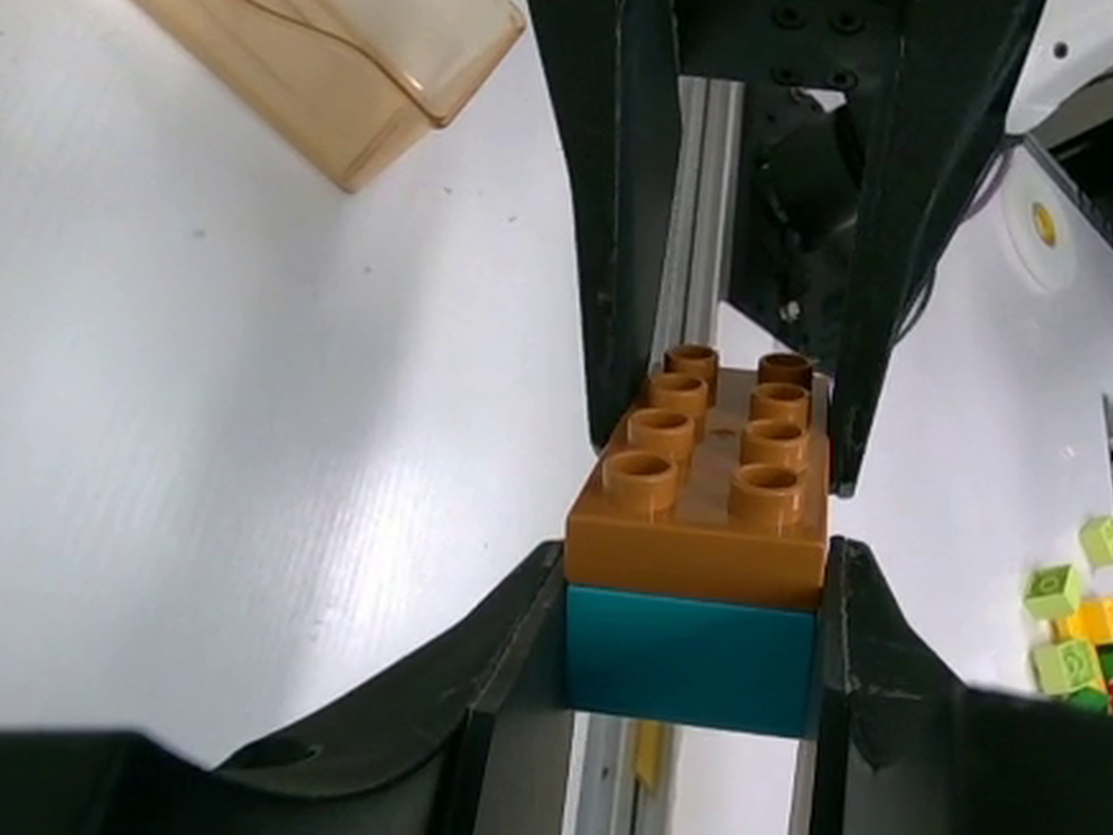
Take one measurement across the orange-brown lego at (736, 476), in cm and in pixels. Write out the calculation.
Actual size ≈ 3.2 cm
Edges: (600, 460), (826, 487)
Size in pixels = √((826 - 600)² + (487 - 460)²) = 228 px
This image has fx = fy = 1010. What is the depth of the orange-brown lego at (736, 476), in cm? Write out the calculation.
Depth = focal length × actual size / size in pixels = 1010 × 3.2 / 228 = 14.2 cm
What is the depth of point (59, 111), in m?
0.316
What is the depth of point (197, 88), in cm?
35.2
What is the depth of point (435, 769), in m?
0.072
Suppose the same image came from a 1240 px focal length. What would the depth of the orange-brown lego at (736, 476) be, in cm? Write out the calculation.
Depth = focal length × actual size / size in pixels = 1240 × 3.2 / 228 = 17.4 cm
